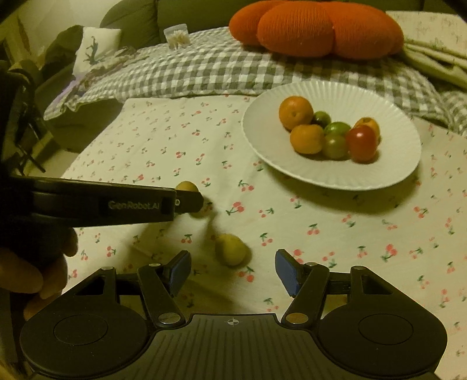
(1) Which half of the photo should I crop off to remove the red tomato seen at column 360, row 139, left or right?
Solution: right
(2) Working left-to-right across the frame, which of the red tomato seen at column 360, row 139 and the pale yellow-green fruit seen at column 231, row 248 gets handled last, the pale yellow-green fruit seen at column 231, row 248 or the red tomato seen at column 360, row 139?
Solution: the red tomato
